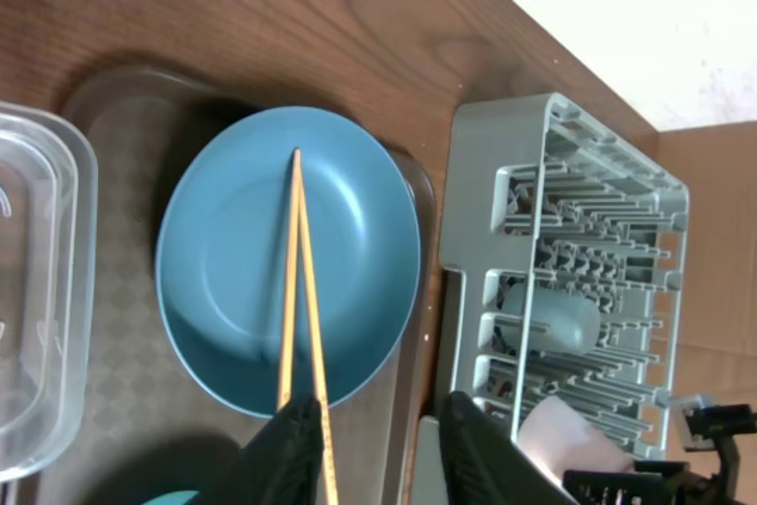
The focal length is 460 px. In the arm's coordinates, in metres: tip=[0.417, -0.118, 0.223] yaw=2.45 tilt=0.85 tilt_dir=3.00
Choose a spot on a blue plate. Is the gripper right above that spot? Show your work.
Blue plate: at (222, 239)
Where the gripper would land: (98, 293)
Gap right in the image ~ 0.072 m
Gap up in the image ~ 0.031 m
Image right, in the arm's axes = (cos(yaw), sin(yaw)) = (cos(2.45), sin(2.45)) = (-0.770, 0.638)
Image up, in the arm's axes = (-sin(yaw), cos(yaw)) = (-0.638, -0.770)
Move = gap right * image right + gap up * image up = 0.072 * (-0.770, 0.638) + 0.031 * (-0.638, -0.770) = (-0.075, 0.022) m
Goal = tip + move = (0.417, -0.118) + (-0.075, 0.022) = (0.342, -0.096) m
Distance to move = sqrt((-0.075)**2 + 0.022**2) = 0.078 m
Lined up (within 0.02 m)? 0.078 >= 0.02, so no
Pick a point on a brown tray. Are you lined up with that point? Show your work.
Brown tray: at (159, 436)
Where the gripper would land: (98, 293)
Gap right in the image ~ 0.032 m
Gap up in the image ~ -0.093 m
Image right, in the arm's axes = (cos(yaw), sin(yaw)) = (cos(2.45), sin(2.45)) = (-0.770, 0.638)
Image up, in the arm's axes = (-sin(yaw), cos(yaw)) = (-0.638, -0.770)
Move = gap right * image right + gap up * image up = 0.032 * (-0.770, 0.638) + (-0.093) * (-0.638, -0.770) = (0.035, 0.092) m
Goal = tip + move = (0.417, -0.118) + (0.035, 0.092) = (0.452, -0.026) m
Distance to move = sqrt(0.035**2 + 0.092**2) = 0.098 m
Lined up (within 0.02 m)? 0.098 >= 0.02, so no
